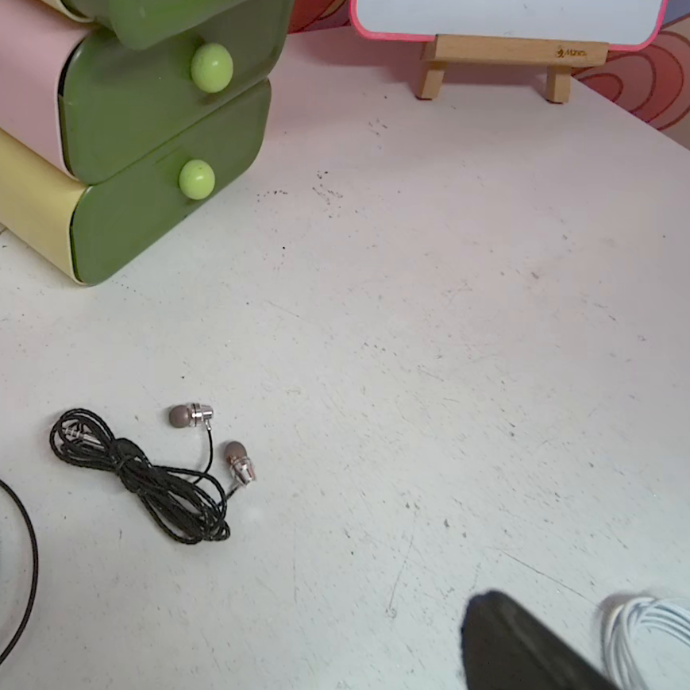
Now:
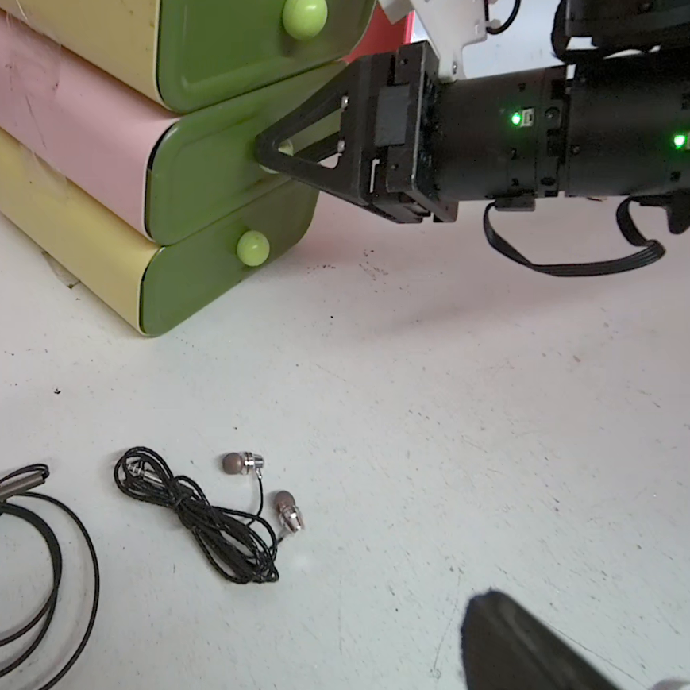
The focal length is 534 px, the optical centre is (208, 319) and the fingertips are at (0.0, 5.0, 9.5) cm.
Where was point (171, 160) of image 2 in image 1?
[87, 84]
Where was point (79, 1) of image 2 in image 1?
out of view
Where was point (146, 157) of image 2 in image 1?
[55, 82]
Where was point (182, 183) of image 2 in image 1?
[105, 111]
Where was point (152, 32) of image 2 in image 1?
out of view
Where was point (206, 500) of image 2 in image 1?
[150, 462]
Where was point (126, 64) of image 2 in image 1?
out of view
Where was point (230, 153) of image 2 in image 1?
[162, 72]
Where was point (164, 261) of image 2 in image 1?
[94, 201]
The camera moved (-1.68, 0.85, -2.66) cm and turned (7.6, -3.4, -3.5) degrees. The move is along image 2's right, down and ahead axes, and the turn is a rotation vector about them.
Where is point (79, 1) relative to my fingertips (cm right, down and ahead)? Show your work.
Same point in image 1: out of view, so can't triangulate
Depth: about 26.2 cm
Right of the camera: about -6.3 cm
Down from the camera: about -14.7 cm
Offset = (right, down, depth) - fingertips = (-6.3, -14.7, 26.2) - (0.0, 5.0, 9.5) = (-6.3, -19.7, 16.7) cm
Between the fingers? no
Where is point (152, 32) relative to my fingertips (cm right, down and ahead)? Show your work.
Same point in image 1: out of view, so can't triangulate
Depth: about 23.9 cm
Right of the camera: about -2.5 cm
Down from the camera: about -12.1 cm
Offset = (right, down, depth) - fingertips = (-2.5, -12.1, 23.9) - (0.0, 5.0, 9.5) = (-2.5, -17.1, 14.4) cm
Between the fingers? no
